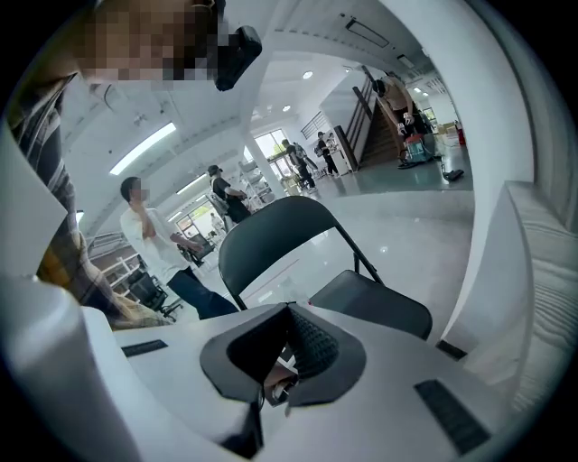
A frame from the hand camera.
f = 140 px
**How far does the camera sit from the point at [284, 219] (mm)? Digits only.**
463

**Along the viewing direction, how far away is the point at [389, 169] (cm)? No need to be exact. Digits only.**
197

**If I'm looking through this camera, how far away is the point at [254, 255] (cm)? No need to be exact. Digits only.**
43

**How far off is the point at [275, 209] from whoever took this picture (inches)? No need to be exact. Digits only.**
18

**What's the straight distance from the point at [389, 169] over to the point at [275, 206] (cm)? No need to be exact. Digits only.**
260

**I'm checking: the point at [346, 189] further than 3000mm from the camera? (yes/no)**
no

